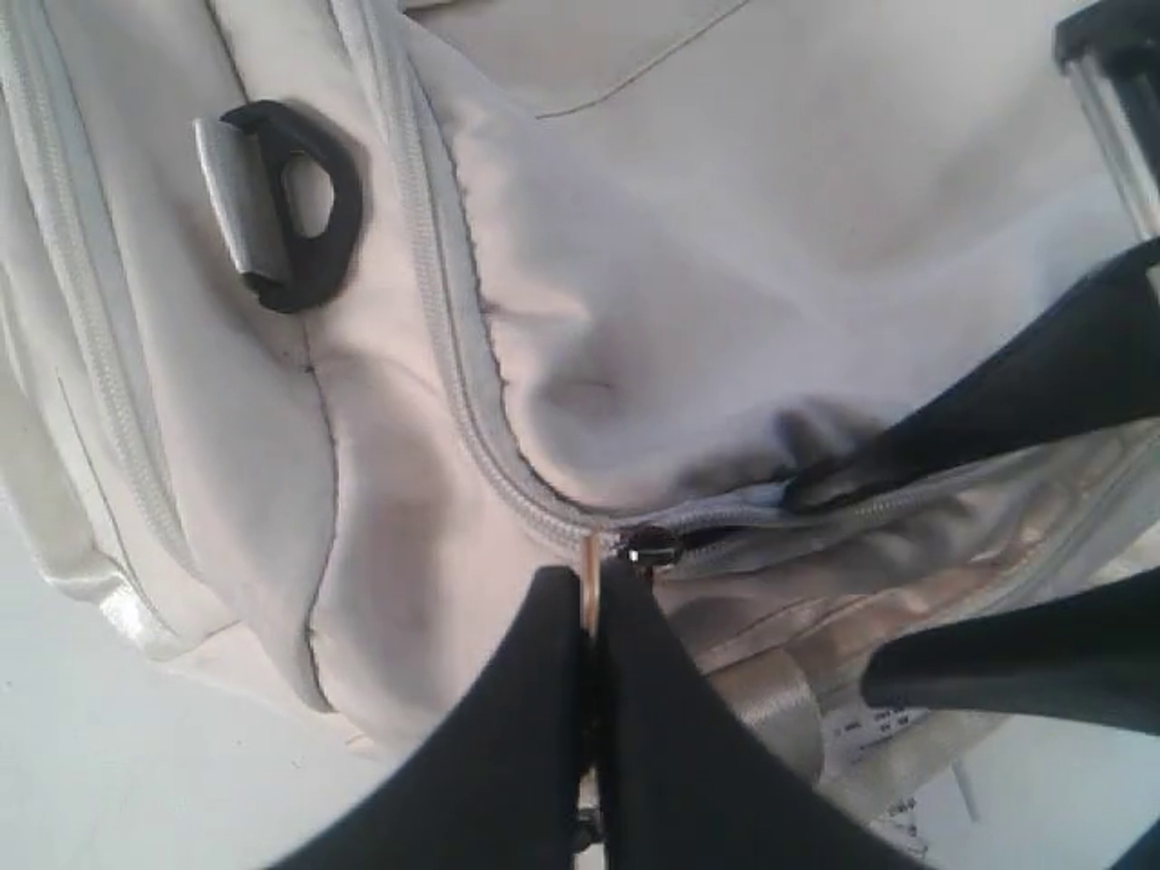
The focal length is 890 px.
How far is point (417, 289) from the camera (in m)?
0.20
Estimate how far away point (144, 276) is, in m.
0.19
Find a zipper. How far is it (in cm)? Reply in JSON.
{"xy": [75, 222], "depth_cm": 18.9}
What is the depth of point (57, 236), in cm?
18.8
